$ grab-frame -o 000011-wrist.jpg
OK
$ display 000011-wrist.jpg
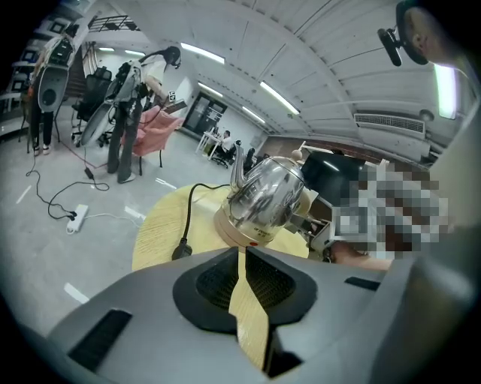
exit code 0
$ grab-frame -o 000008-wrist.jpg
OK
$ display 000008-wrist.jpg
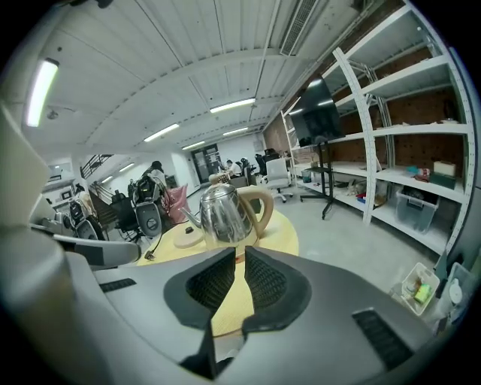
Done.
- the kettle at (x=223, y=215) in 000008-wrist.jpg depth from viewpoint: 10 inches.
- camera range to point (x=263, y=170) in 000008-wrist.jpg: 161 inches.
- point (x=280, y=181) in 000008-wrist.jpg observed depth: 89 inches.
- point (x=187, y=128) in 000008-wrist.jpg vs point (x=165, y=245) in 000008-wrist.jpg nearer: Point (x=165, y=245) in 000008-wrist.jpg.
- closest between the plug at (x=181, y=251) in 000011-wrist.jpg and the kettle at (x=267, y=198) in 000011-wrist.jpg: The plug.
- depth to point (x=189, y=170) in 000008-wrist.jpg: 215 inches.
